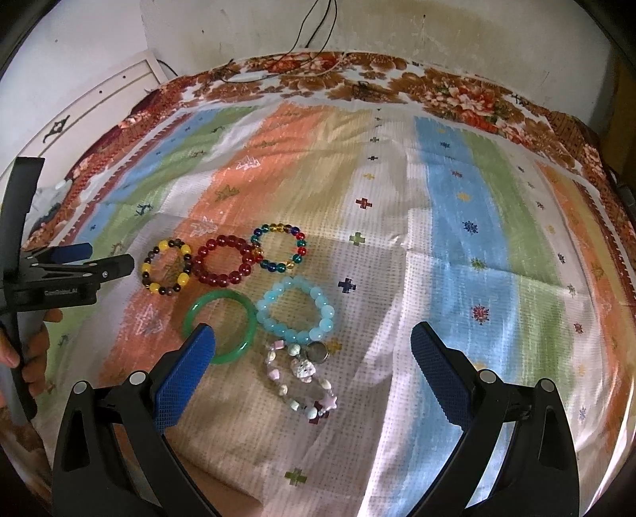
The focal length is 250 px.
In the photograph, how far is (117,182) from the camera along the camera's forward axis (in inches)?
15.47

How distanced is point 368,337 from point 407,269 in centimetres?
8.2

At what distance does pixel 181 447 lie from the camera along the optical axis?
142 mm

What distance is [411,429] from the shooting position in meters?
0.151

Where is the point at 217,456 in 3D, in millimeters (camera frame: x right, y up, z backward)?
(-82, -161, -140)

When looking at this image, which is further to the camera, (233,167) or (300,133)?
(300,133)

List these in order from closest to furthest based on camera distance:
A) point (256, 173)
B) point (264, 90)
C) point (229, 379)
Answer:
point (229, 379)
point (256, 173)
point (264, 90)

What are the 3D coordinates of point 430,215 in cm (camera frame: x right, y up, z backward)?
(13.9, 5.5, -27.3)

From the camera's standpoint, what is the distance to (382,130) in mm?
411

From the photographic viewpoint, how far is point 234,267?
0.829 feet

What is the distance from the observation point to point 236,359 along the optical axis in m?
0.195

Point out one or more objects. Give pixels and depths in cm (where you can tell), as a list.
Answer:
- multicolour bead bracelet (279, 247)
- green bangle (220, 320)
- yellow-and-brown bead bracelet (166, 271)
- red bead bracelet (224, 261)
- light blue bead bracelet (295, 309)
- bedspread (456, 247): 24.8 cm

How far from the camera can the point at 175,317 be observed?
21.8 centimetres

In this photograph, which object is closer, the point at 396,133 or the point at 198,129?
the point at 396,133

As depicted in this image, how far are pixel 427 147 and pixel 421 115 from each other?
0.538 feet

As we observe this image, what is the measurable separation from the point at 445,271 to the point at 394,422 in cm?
15.8

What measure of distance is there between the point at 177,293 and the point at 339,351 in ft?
0.594

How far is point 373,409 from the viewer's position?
16.3 centimetres
